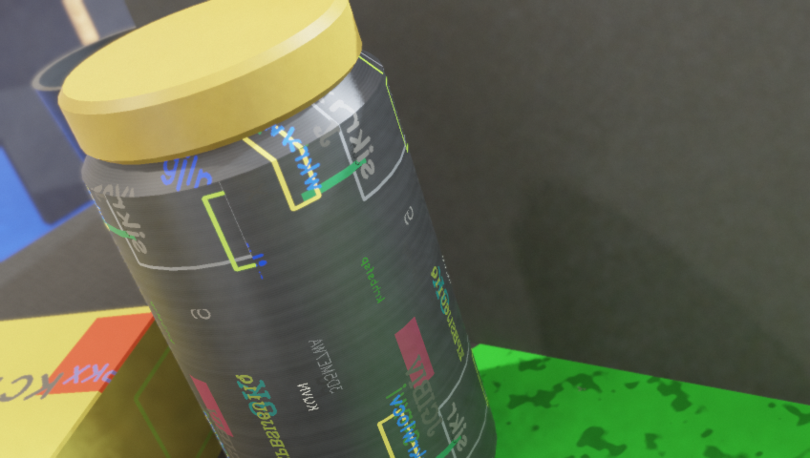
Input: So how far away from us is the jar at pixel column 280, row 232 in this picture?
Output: 0.192m.
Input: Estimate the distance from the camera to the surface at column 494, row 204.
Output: Around 0.274m.
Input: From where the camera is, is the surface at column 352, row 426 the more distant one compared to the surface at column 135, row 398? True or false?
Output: false
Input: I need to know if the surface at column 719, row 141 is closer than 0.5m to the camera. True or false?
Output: true
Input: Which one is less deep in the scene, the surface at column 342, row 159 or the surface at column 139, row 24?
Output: I'd say the surface at column 342, row 159.
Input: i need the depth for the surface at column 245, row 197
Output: The depth is 0.187m.
